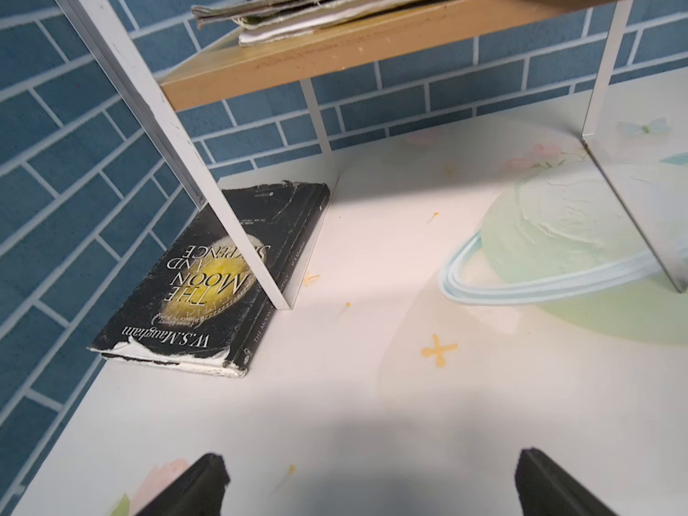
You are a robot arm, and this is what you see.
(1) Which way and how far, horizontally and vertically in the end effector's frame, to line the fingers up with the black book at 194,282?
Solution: Left 165 mm and down 42 mm.
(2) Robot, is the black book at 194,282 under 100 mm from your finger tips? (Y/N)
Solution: N.
